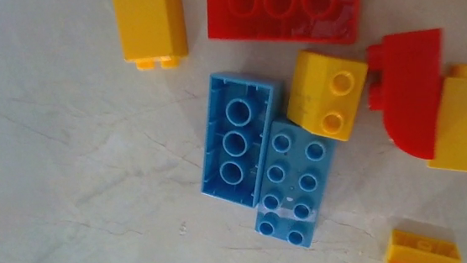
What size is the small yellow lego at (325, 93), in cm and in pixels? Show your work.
Real size ~ 3.1 cm
Edge pixels: (316, 133), (334, 57)
Size in the image = sqrt((334 - 316)**2 + (133 - 57)**2) = 78 px
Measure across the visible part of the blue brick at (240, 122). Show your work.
Real size ~ 6.4 cm
Edge pixels: (227, 200), (248, 76)
Size in the image = sqrt((248 - 227)**2 + (200 - 76)**2) = 126 px
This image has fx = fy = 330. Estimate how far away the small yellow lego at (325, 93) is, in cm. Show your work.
Depth = focal length * real size / size in the image = 330 * 3.1 / 78 = 13.1 cm
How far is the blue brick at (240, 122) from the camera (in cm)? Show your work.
Depth = focal length * real size / size in the image = 330 * 6.4 / 126 = 16.8 cm
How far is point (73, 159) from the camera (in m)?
0.238
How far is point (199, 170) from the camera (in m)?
0.204
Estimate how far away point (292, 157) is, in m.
0.159
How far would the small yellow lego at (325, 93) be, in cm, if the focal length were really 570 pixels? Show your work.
Depth = focal length * real size / size in the image = 570 * 3.1 / 78 = 22.7 cm
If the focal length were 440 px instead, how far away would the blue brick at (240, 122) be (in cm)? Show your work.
Depth = focal length * real size / size in the image = 440 * 6.4 / 126 = 22.3 cm
